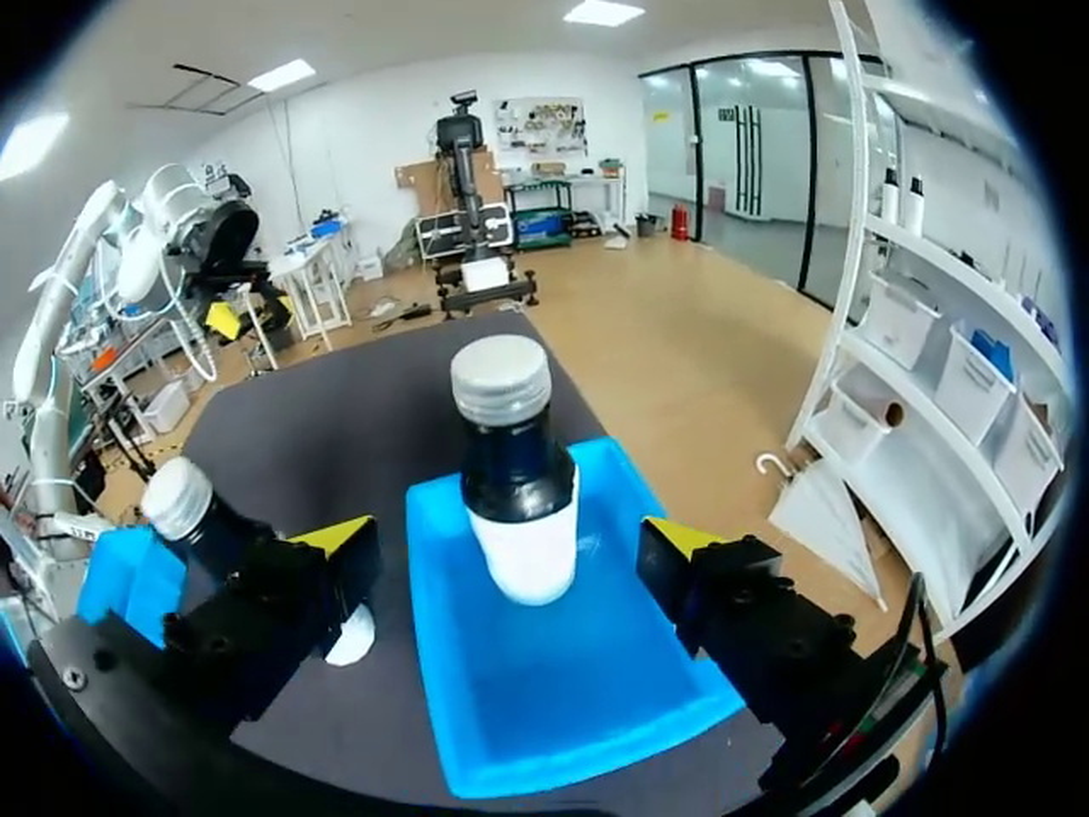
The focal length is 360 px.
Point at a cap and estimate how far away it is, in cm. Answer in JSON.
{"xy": [501, 378], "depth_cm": 13.4}
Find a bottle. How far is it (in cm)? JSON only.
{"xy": [519, 477], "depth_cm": 16.2}
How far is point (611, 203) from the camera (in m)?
3.99
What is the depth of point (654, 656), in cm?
19.5
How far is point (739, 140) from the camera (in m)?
2.34
